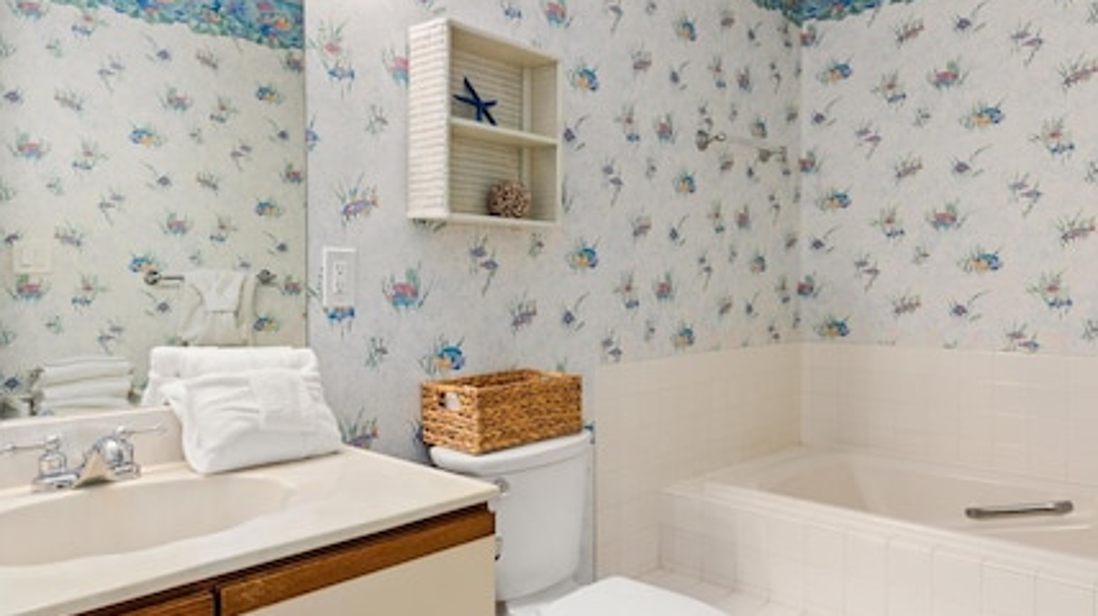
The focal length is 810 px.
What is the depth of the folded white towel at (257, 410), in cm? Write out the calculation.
Opposite edges: (148, 402), (328, 402)
True size ≈ 33.2 cm
Apparent size = 328 - 148 = 180 px
Distance = focal length · true size / apparent size = 810 · 33.2 / 180 = 149.4 cm
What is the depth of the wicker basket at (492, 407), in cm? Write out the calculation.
Opposite edges: (420, 422), (583, 401)
True size ≈ 38.2 cm
Apparent size = √((583 - 420)² + (422 - 401)²) = 164 px
Distance = focal length · true size / apparent size = 810 · 38.2 / 164 = 188.7 cm
